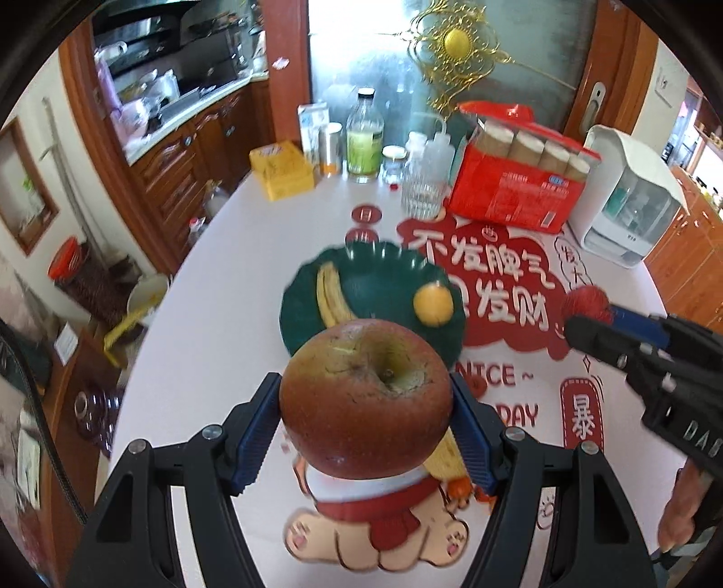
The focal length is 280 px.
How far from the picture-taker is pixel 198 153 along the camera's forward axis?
1.180 metres

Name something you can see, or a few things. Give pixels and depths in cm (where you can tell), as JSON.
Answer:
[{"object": "yellow box", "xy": [283, 170], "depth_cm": 49.6}, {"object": "glass", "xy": [423, 190]}, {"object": "red bin", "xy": [68, 267]}, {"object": "large red-green apple", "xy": [366, 398], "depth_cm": 8.3}, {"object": "white appliance", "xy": [633, 204]}]

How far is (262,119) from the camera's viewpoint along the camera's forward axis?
1.631 m

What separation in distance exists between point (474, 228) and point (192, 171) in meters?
1.448

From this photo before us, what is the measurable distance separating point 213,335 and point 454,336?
328 millimetres

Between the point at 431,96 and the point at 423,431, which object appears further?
the point at 431,96

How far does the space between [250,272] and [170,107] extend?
1.286 m

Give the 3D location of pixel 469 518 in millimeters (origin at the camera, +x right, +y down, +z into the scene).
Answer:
(127, 246, 235)

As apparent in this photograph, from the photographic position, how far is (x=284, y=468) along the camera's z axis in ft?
0.878

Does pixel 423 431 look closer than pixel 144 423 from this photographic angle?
Yes

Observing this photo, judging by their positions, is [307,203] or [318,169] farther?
[318,169]

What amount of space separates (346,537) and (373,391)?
267 millimetres

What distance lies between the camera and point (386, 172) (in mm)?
547

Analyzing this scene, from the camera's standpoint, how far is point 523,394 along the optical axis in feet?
1.045

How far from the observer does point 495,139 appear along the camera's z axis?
1.146 ft

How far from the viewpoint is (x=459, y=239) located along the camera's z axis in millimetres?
469

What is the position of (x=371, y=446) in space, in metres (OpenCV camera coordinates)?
(0.004, 0.044, 0.080)

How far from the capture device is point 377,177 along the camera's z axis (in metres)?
0.565
